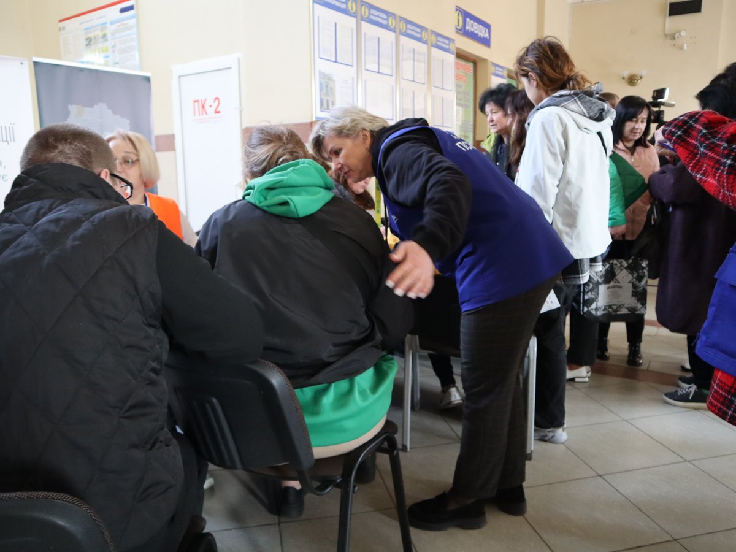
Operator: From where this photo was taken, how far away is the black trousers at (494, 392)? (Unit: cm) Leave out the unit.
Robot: 262.8
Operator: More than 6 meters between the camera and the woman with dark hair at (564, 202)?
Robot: no
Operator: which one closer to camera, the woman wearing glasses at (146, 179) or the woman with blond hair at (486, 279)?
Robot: woman with blond hair
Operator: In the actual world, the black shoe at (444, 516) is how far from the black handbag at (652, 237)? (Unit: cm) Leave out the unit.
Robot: 212.6
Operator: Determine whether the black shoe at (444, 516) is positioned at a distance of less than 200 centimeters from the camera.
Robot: no
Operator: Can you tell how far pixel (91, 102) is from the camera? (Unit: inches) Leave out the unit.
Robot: 184.9
